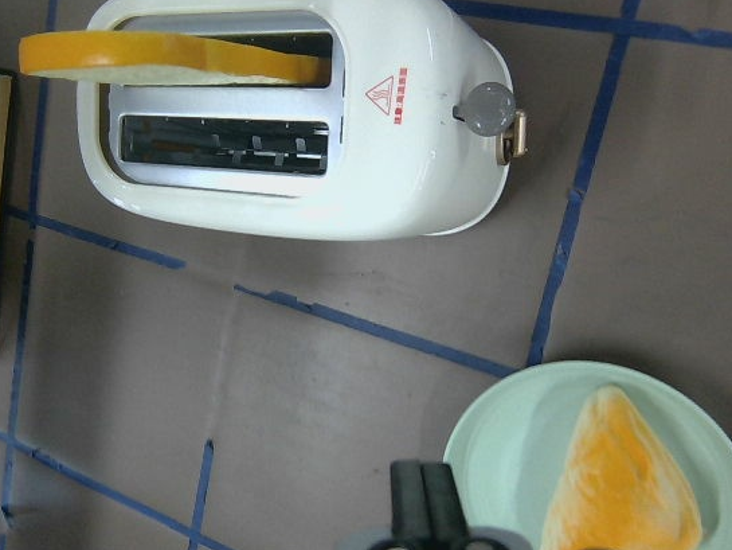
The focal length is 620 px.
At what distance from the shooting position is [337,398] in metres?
0.497

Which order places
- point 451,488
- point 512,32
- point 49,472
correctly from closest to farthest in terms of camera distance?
point 451,488
point 512,32
point 49,472

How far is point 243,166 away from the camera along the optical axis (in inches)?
13.11

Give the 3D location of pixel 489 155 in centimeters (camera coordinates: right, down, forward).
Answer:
(7.0, -6.8, 35.6)

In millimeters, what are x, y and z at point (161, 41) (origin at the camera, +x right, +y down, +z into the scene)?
(-82, -94, 252)

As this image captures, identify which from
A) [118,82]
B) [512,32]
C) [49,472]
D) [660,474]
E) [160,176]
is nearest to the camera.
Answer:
[118,82]

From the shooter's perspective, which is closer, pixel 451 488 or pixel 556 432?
pixel 451 488

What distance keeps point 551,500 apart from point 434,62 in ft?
1.019

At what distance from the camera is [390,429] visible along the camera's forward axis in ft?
1.583

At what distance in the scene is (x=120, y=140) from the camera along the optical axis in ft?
1.168

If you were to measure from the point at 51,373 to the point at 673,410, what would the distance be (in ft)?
1.812

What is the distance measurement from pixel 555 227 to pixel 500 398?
122 mm

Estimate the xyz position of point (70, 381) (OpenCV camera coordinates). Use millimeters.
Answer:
(-287, 103, 610)

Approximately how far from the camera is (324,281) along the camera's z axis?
49.1cm

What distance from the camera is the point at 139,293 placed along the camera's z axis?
0.565m

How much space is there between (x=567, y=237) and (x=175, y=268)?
32.8cm

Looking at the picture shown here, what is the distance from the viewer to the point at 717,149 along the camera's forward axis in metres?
0.377

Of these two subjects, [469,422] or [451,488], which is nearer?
[451,488]

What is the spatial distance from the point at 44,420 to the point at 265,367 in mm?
271

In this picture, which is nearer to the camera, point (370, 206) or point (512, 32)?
point (370, 206)

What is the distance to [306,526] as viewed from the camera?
0.521m

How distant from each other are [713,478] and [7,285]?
636mm

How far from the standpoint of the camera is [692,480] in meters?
0.394
